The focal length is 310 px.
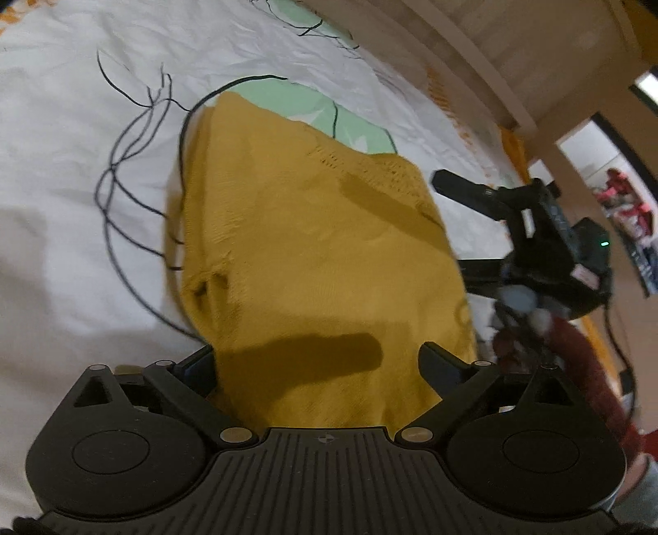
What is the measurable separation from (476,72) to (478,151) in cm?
46.9

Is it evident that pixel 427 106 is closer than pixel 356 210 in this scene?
No

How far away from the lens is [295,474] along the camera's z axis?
0.160 feet

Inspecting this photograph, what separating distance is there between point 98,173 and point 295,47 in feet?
1.157

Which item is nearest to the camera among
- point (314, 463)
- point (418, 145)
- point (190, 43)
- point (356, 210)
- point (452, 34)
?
point (314, 463)

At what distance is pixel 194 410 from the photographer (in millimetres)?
67

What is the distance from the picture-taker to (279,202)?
15.7 cm

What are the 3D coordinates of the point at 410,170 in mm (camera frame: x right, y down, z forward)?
(72, -88, 241)

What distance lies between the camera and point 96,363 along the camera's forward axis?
8.4 cm

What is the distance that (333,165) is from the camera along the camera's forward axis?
19.7 cm

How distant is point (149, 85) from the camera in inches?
6.35

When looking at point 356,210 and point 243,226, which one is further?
point 356,210

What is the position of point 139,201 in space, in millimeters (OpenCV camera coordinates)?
(-90, -35, 126)

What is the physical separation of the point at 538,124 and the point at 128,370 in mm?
1418

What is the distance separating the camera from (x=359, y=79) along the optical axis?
1.248ft

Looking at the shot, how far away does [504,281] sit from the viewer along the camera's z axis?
203mm

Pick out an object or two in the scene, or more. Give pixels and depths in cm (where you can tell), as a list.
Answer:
- doorway (608, 164)
- mustard-yellow knitted garment (312, 255)
- white bedsheet (74, 172): 10.6 cm

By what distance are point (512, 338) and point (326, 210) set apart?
15.7 centimetres
